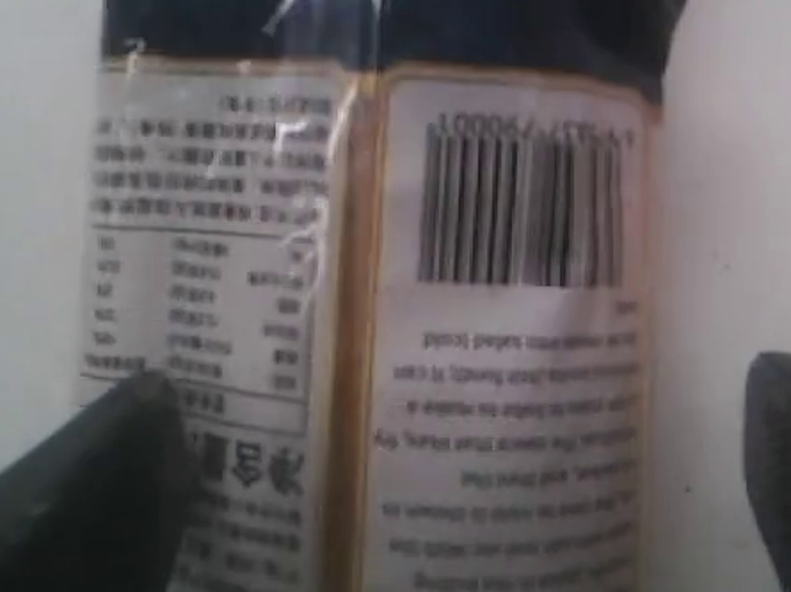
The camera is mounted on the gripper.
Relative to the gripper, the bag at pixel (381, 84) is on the left.
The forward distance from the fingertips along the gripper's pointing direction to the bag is 1.4 cm.
